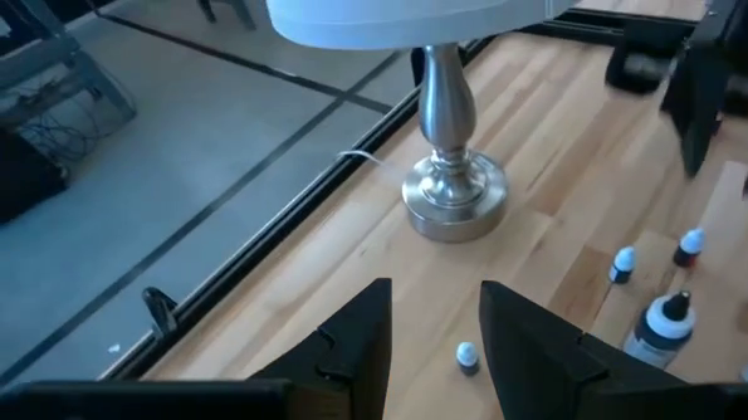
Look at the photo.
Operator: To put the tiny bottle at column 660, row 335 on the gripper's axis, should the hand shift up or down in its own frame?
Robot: Down.
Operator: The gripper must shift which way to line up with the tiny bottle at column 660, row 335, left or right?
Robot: Right.
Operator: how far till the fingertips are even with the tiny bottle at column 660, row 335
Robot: 6 in.
